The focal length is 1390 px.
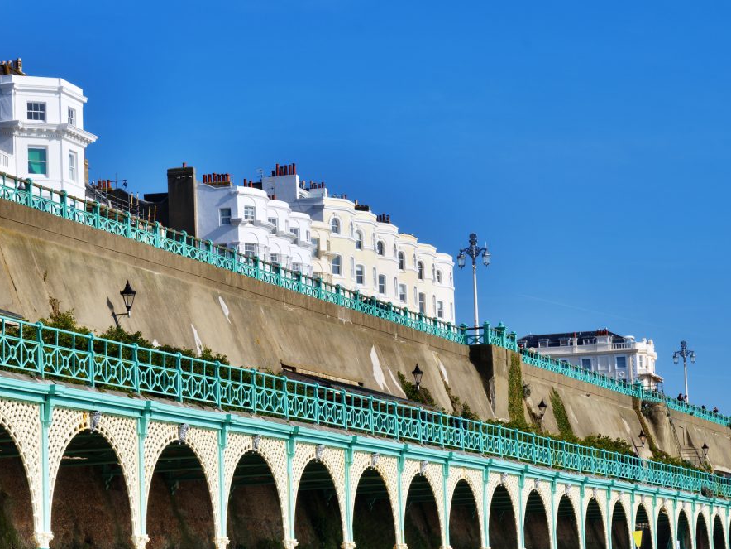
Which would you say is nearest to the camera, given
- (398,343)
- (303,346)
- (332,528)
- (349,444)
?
(349,444)

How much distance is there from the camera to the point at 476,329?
5961 centimetres

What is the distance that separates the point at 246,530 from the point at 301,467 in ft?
15.6

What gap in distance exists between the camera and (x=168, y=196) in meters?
79.6

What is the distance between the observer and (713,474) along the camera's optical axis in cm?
5960

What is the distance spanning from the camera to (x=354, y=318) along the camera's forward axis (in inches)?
1917

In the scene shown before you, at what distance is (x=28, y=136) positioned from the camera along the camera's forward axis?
6848cm

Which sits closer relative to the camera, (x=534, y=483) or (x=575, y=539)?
(x=534, y=483)

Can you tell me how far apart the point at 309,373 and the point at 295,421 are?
12.1 m

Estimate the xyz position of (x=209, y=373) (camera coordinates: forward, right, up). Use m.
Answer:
(29.14, -3.27, -2.08)

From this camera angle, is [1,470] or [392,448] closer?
[1,470]

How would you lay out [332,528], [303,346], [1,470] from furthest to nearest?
[303,346] > [332,528] > [1,470]

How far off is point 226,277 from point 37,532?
20.2 metres

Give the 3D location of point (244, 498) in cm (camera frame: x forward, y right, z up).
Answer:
(3325, -290, -534)

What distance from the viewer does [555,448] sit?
44.8 metres

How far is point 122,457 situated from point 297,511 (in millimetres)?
12718

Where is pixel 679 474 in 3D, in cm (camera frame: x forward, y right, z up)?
(5375, 1217, -776)

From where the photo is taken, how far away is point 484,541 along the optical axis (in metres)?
36.7

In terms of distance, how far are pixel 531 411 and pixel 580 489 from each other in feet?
58.1

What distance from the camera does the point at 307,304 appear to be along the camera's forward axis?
4527cm

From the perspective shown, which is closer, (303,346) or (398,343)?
(303,346)

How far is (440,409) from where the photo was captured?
44.4 metres

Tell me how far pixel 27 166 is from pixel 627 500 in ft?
116
